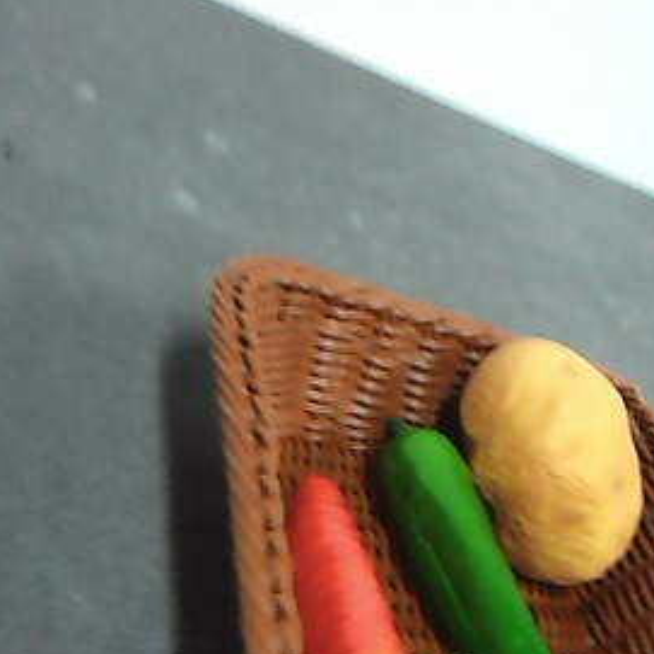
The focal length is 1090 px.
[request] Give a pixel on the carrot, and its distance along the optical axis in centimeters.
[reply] (351, 652), 29.6 cm
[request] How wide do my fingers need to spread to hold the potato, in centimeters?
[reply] 6.0 cm
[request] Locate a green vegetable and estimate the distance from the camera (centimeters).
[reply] (479, 580), 35.5 cm
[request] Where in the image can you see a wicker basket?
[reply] (298, 358)
